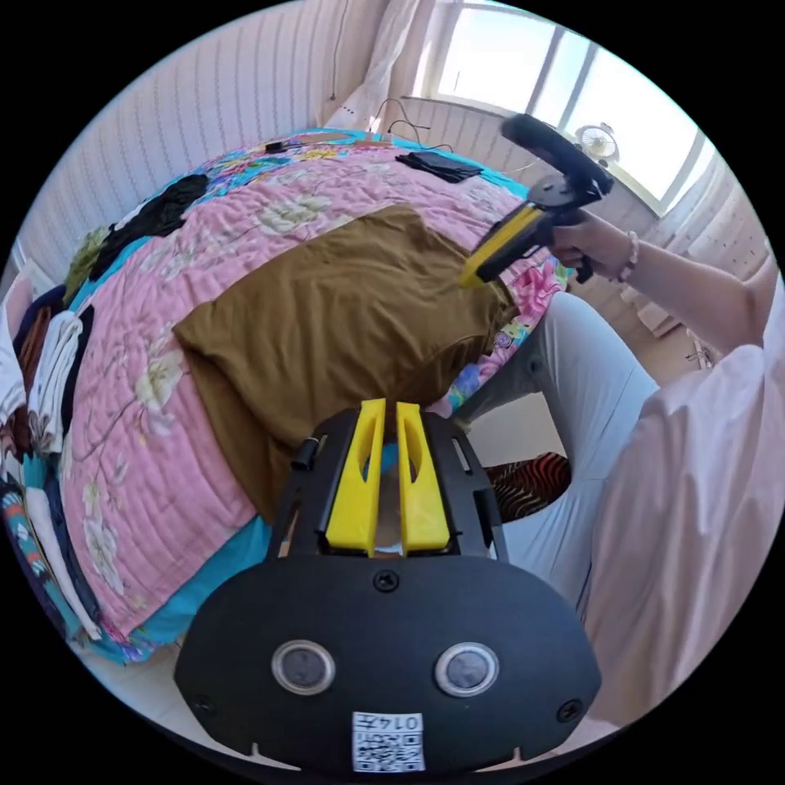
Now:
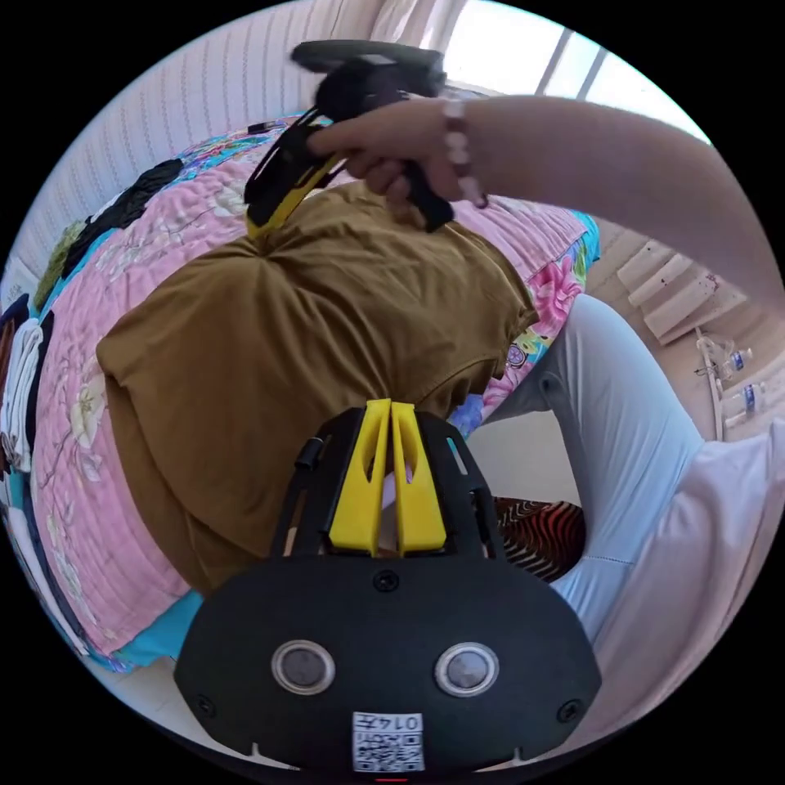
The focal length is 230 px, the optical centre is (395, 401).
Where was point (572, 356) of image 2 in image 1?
[550, 339]
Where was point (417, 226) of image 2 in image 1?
[428, 246]
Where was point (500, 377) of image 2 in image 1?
[489, 354]
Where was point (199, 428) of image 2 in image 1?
[284, 375]
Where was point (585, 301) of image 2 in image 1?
[561, 297]
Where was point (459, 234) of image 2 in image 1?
[456, 251]
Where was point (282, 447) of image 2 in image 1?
[347, 386]
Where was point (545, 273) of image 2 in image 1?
[527, 277]
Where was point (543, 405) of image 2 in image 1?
[534, 387]
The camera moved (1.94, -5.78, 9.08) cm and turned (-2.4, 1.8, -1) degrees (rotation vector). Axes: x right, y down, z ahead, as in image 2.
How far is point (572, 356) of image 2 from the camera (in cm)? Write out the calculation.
In image 1: (550, 339)
Lens distortion: too large to triangulate
Depth ≈ 27.0 cm
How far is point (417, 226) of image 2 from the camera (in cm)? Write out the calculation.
In image 1: (428, 246)
Lens distortion: too large to triangulate
Depth ≈ 22.5 cm
